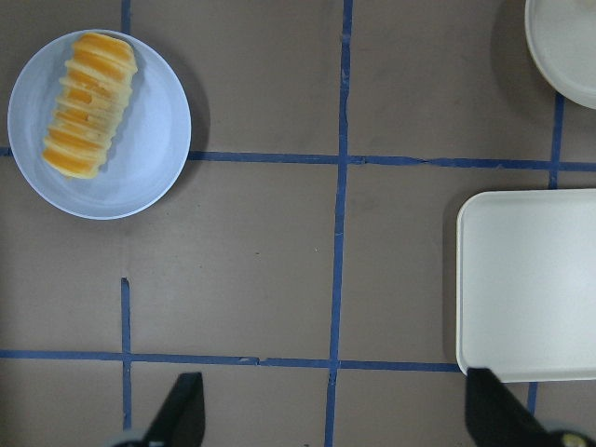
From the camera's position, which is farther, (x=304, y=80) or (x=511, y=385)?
(x=511, y=385)

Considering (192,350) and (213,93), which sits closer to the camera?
(213,93)

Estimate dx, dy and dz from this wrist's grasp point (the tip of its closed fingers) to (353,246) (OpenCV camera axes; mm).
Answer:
(50, -31, 339)

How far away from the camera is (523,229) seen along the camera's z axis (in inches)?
19.36

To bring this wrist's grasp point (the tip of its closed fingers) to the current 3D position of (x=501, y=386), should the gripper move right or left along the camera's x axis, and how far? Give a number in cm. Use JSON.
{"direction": "right", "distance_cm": 4.9}

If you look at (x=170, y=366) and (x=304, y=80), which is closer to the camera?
(x=304, y=80)

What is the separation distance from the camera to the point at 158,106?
482mm

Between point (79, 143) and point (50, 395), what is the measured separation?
311 mm

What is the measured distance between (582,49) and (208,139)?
1.385ft

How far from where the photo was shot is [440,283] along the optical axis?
19.77 inches

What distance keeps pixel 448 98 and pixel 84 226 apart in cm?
43.9

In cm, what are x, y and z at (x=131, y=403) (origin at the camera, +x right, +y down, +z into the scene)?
(-20.3, 21.8, 52.3)

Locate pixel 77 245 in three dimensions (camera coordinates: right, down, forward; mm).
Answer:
(-259, 25, 504)

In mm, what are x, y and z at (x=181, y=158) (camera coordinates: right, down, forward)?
(-129, -70, 469)

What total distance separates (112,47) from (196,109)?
0.334 feet

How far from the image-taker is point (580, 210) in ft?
1.60

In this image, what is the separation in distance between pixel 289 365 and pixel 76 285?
26.7cm

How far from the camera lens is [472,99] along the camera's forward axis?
1.575 feet

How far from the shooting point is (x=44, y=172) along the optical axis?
1.575 feet

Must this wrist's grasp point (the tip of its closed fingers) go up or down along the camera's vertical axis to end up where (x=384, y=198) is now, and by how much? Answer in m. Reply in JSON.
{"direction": "up", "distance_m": 0.086}

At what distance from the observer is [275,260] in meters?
0.50

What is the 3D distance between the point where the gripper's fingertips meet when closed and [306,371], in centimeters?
37.5

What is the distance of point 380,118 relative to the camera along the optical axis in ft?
1.59

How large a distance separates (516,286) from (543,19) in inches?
11.60

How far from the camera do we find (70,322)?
20.21 inches
